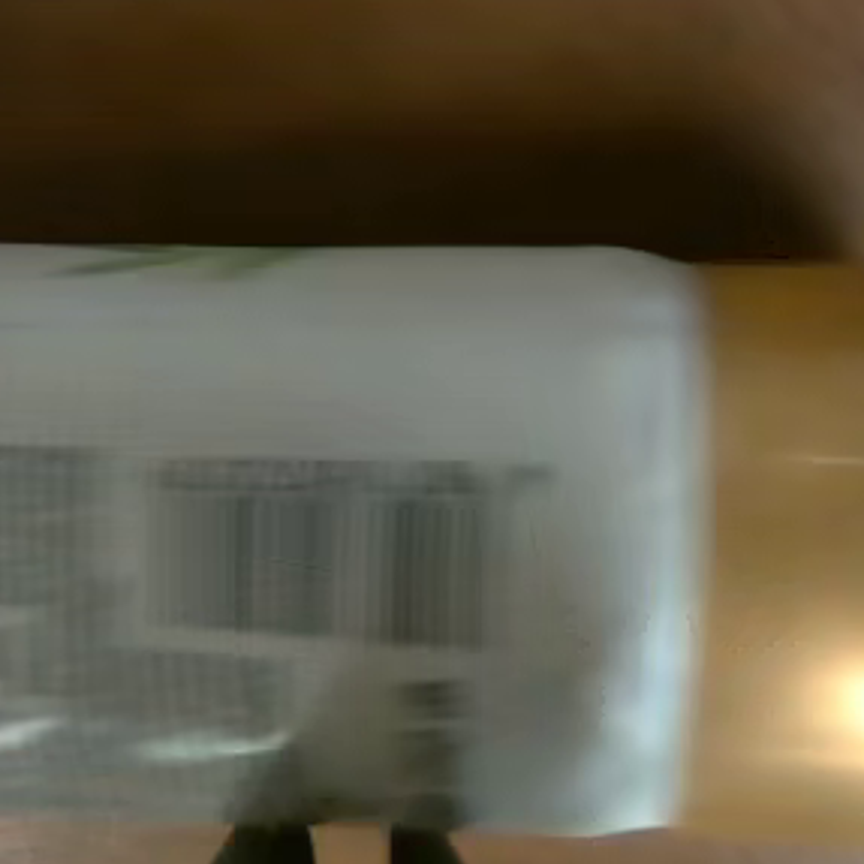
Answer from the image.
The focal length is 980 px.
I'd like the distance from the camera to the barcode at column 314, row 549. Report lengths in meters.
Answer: 0.081m, roughly.
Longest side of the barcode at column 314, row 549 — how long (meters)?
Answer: Probably 0.028m.
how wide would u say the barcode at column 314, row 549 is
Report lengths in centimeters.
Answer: 1.5cm, roughly.
